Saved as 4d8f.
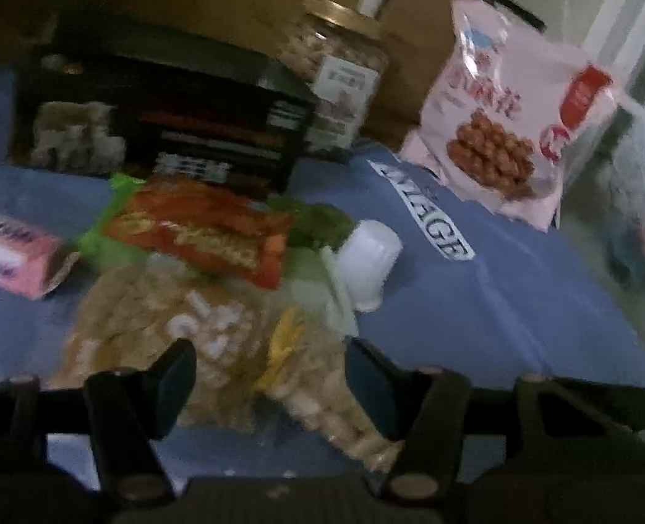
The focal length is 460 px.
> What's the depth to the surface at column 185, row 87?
Around 0.256 m.
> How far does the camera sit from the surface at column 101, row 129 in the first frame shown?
I'd estimate 0.250 m.
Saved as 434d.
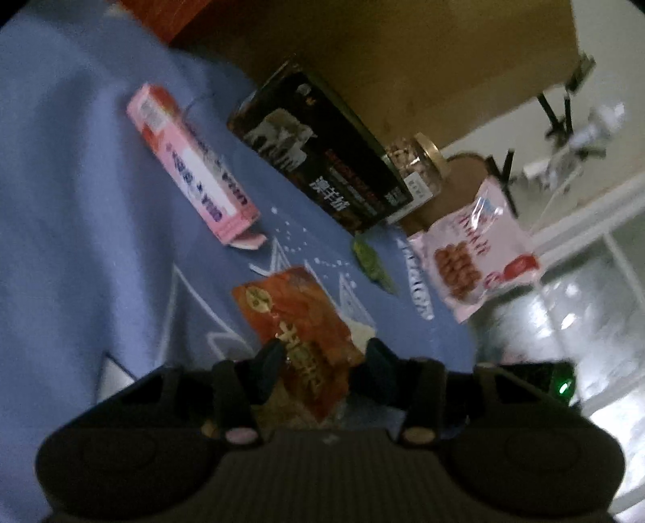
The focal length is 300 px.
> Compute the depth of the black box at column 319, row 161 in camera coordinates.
Maybe 0.265 m.
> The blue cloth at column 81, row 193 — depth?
I'd estimate 0.094 m.
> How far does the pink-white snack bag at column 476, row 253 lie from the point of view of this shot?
The depth is 0.528 m.
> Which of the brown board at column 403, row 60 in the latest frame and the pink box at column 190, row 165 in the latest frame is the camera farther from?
Looks like the brown board.
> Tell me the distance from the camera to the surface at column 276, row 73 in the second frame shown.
Approximately 0.208 m.
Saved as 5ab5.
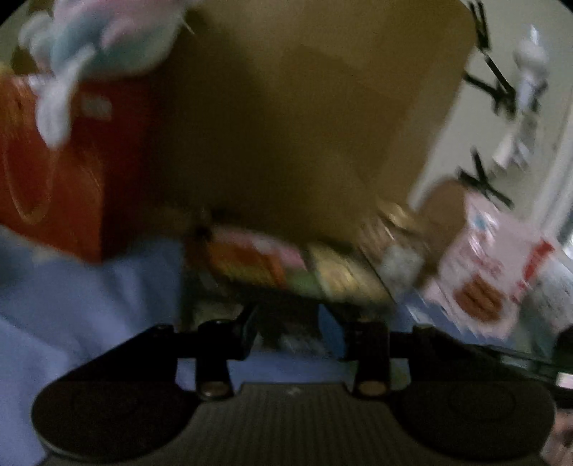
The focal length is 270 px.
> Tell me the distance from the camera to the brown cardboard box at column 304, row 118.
The depth is 0.320 m.
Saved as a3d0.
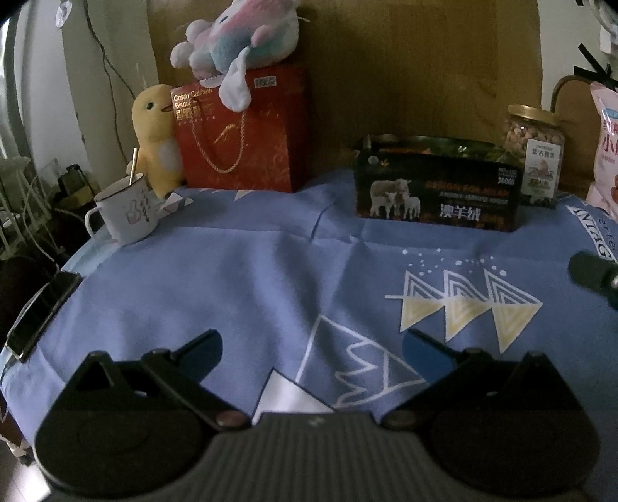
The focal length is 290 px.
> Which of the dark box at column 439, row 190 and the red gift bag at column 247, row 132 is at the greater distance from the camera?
The farther one is the red gift bag.
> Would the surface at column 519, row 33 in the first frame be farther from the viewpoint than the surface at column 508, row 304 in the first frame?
Yes.
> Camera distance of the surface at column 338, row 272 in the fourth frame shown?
0.258 m from the camera.
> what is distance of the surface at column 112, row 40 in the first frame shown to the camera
I'd estimate 0.315 m.
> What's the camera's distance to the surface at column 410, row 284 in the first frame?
Somewhere near 0.314 m.
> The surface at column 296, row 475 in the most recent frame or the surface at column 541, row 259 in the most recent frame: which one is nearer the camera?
The closer one is the surface at column 296, row 475 in the most recent frame.
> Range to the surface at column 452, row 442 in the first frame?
Maybe 0.072 m.
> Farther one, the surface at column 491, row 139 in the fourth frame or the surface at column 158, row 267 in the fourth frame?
The more distant is the surface at column 491, row 139 in the fourth frame.
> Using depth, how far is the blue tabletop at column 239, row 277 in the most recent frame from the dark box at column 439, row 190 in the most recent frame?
Just about 0.231 m.
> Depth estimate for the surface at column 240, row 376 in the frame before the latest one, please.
About 0.207 m.
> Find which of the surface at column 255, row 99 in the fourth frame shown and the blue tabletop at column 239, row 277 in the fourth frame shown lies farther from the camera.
The surface at column 255, row 99 in the fourth frame shown is farther.
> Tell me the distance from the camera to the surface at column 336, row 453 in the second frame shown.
I'd say 0.054 m.
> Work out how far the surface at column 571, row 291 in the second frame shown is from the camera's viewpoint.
I'd say 0.606 m.
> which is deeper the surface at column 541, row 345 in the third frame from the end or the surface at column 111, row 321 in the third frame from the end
The surface at column 541, row 345 in the third frame from the end is deeper.
